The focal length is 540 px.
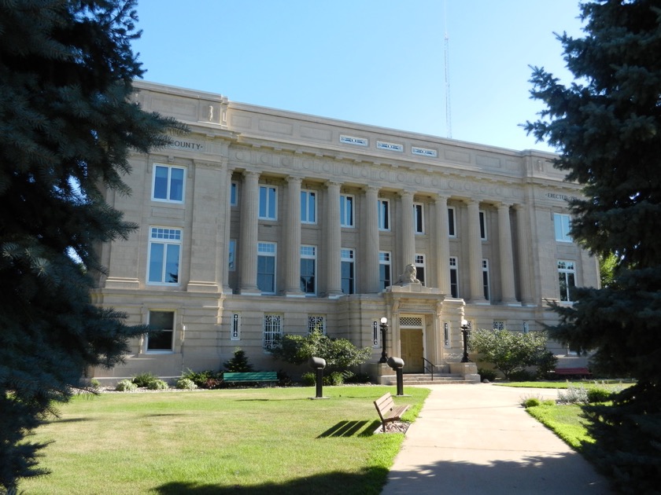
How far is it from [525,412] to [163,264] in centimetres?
2179

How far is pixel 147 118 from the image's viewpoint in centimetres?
589

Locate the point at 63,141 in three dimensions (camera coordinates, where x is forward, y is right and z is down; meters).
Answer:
(5.18, -2.57, -1.02)

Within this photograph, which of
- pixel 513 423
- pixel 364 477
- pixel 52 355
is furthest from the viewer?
pixel 513 423

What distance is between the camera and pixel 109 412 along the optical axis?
14844 millimetres

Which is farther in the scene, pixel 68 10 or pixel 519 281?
pixel 519 281

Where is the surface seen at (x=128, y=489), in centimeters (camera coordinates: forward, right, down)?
(689, -258, 310)

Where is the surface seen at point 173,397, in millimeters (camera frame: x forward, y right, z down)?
(20516, -5981, 5741)

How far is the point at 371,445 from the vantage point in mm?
9602

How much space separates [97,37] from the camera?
256 inches

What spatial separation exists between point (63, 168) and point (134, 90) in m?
1.79

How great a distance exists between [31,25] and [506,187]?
128 feet

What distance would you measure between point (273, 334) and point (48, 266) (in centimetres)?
2800

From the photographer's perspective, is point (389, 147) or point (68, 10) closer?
point (68, 10)

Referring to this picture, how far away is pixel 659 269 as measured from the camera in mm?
6598

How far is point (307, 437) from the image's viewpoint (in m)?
10.4

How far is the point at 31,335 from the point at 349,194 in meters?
32.5

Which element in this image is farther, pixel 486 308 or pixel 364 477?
pixel 486 308

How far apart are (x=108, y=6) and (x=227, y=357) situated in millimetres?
25785

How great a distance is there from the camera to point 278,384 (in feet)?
95.2

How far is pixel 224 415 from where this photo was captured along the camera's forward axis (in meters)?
14.0

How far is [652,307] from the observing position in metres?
6.19

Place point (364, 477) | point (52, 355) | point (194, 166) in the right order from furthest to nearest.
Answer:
point (194, 166) → point (364, 477) → point (52, 355)
